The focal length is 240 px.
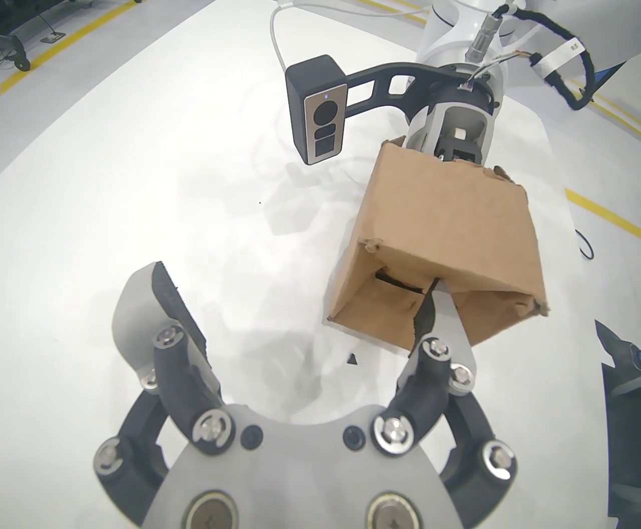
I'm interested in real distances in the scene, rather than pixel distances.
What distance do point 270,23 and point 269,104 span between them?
195 mm

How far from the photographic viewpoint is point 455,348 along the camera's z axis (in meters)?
0.084

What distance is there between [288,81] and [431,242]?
0.134 meters

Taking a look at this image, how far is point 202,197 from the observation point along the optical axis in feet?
0.675

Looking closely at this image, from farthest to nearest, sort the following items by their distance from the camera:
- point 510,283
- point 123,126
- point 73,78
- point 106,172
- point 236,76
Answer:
point 73,78 > point 236,76 > point 123,126 > point 106,172 > point 510,283

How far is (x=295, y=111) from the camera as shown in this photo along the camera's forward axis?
160 mm

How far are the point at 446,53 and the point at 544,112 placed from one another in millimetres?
2426

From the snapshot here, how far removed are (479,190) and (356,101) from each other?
10.03 inches

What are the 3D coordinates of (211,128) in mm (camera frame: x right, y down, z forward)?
(-97, -144, 239)

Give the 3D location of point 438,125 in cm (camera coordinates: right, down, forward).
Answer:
(8.3, -9.0, 14.5)

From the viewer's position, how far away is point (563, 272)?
25.2 centimetres

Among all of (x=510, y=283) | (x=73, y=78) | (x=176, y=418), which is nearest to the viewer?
(x=176, y=418)

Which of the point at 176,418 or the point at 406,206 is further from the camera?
the point at 406,206

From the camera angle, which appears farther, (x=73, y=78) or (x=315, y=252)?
(x=73, y=78)

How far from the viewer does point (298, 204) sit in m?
0.220

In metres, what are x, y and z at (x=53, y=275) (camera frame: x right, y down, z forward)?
(-0.180, 0.005, 0.159)

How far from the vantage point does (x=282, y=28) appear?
13.50 inches

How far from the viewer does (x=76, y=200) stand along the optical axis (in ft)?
0.605

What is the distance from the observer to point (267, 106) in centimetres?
26.5

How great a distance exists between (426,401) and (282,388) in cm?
11.2

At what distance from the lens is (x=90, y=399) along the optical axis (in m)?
0.135

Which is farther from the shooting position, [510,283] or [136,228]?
[136,228]

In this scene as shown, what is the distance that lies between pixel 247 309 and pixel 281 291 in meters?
0.029
